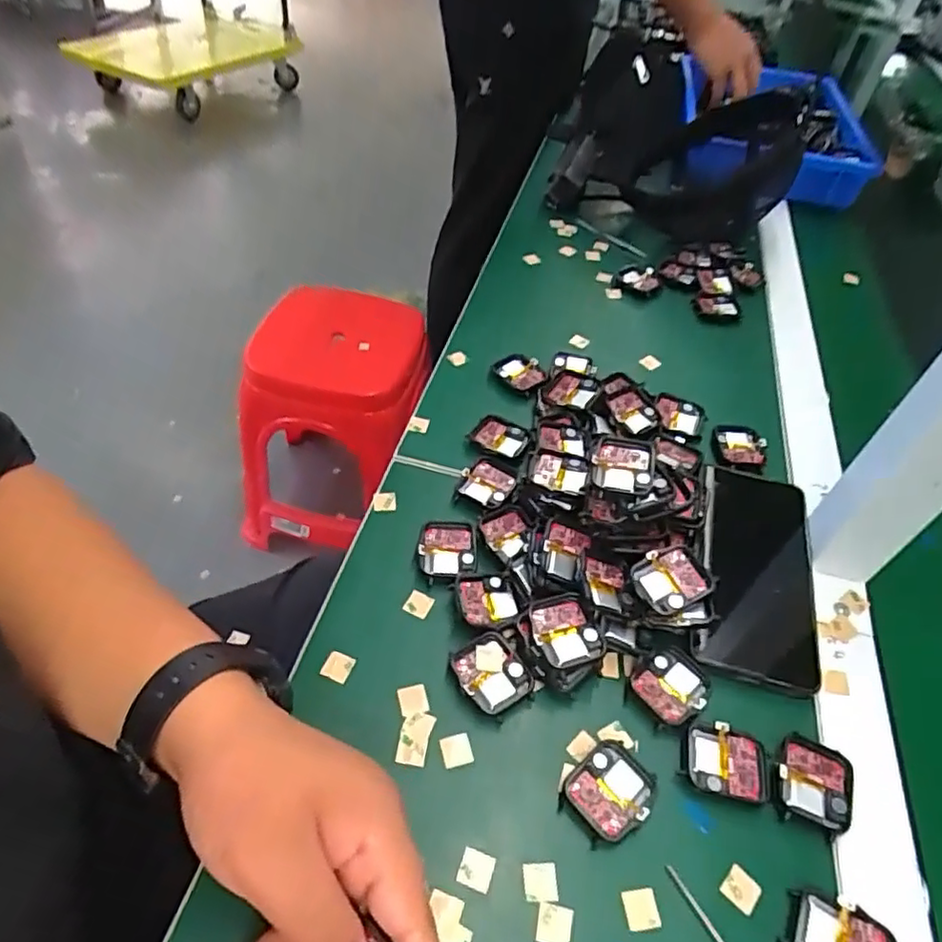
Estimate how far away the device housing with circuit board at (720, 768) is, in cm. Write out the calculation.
Opposite edges: (684, 764), (765, 764)
True span ≈ 4.3 cm
Span in the image = 765 - 684 = 81 px
Focal length ≈ 630 px
Distance from the camera = focal length × true span / span in the image = 630 × 4.3 / 81 = 33.4 cm
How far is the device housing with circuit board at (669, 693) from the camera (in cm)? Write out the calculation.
Opposite edges: (644, 655), (696, 717)
True span ≈ 4.7 cm
Span in the image = √((696 - 644)² + (717 - 655)²) = 81 px
Distance from the camera = focal length × true span / span in the image = 630 × 4.7 / 81 = 36.6 cm
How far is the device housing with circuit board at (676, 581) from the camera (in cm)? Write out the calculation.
Opposite edges: (647, 553), (691, 606)
True span ≈ 4.2 cm
Span in the image = √((691 - 647)² + (606 - 553)²) = 69 px
Distance from the camera = focal length × true span / span in the image = 630 × 4.2 / 69 = 38.3 cm
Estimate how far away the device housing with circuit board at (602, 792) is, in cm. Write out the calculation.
Opposite edges: (580, 761), (641, 825)
True span ≈ 4.6 cm
Span in the image = √((641 - 580)² + (825 - 761)²) = 88 px
Distance from the camera = focal length × true span / span in the image = 630 × 4.6 / 88 = 32.9 cm
